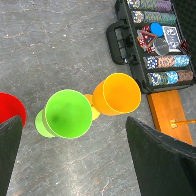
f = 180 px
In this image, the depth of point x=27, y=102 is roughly 420 mm.
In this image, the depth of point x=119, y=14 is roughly 587 mm.
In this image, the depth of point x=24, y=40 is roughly 450 mm.
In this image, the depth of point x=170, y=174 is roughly 84 mm.
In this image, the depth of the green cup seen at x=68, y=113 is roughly 368 mm.
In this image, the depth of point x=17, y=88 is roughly 416 mm.
